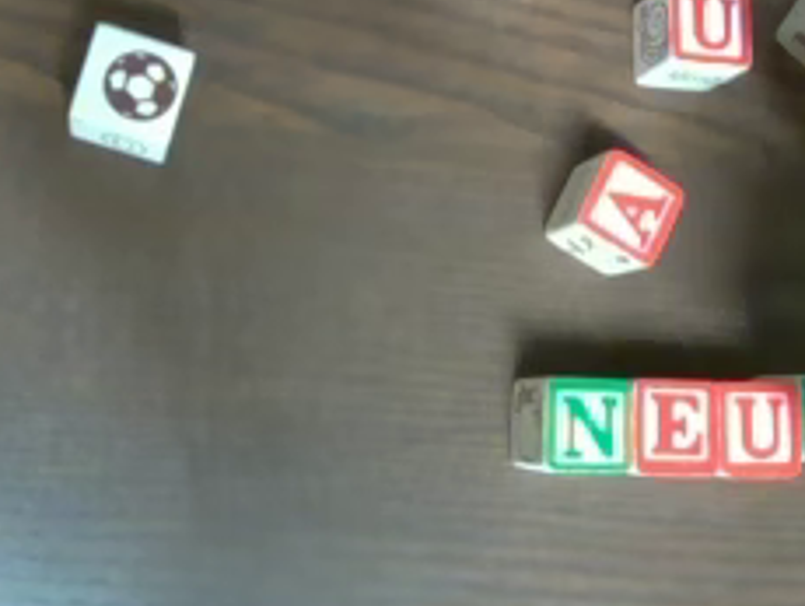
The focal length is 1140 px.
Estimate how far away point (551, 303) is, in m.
0.393
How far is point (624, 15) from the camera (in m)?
0.416
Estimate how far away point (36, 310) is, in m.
0.352
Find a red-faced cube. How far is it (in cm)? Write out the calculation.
Pixel: (698, 15)
Edges: (638, 35), (750, 35)
Size in the image = 750 − 638 = 112 px
Actual size ≈ 3.8 cm
Distance = focal length × actual size / size in the image = 1140 × 3.8 / 112 = 38.7 cm
